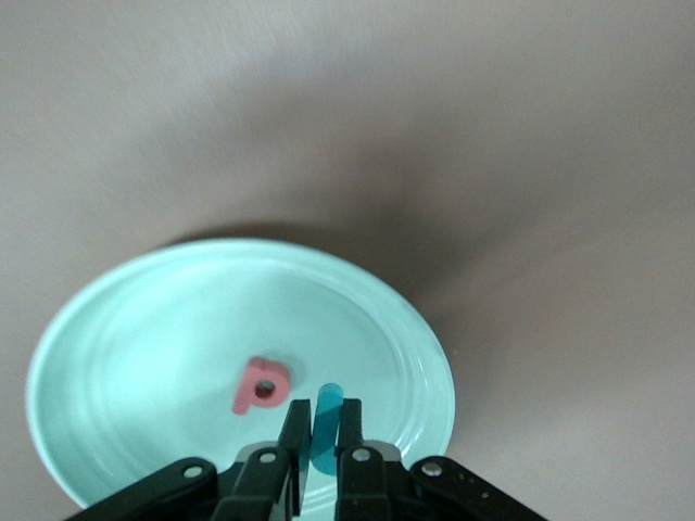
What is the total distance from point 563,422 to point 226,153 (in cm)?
24.3

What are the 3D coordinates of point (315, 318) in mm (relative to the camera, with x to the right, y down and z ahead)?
(-17, 26, 204)

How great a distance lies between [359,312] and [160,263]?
3.55 inches

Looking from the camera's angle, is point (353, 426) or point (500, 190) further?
point (500, 190)

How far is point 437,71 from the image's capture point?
173 mm

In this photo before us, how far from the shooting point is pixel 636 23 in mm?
172

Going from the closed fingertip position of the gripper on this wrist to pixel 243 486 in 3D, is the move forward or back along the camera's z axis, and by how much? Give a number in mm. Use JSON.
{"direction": "back", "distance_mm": 63}

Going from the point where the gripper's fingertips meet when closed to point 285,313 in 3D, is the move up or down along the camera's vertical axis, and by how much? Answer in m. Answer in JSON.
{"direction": "up", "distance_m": 0.039}

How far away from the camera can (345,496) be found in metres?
0.093

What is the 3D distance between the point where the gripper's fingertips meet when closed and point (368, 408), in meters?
0.067

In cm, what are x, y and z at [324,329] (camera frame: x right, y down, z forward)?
(-1.3, 3.2, 20.7)

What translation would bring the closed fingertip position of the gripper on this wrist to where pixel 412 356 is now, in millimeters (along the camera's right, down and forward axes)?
(40, -17, 43)

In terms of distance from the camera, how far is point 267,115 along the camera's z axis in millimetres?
174

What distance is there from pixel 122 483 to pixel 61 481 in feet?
0.094

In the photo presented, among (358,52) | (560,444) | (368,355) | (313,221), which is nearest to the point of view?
(358,52)

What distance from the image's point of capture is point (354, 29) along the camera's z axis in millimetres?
164

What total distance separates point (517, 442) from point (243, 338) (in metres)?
0.178

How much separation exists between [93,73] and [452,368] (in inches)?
8.47

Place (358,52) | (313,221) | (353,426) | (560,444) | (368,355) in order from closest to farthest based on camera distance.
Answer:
1. (353,426)
2. (358,52)
3. (313,221)
4. (368,355)
5. (560,444)

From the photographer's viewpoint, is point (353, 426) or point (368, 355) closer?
point (353, 426)

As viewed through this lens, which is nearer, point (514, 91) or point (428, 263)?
point (514, 91)

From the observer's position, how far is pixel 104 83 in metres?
0.164

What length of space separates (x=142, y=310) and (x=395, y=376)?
126 mm

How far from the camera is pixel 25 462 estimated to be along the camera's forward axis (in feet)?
0.760

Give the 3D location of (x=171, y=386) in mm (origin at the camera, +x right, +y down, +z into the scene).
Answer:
(-92, 62, 214)

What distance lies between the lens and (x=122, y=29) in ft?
0.518

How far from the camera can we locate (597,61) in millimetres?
176
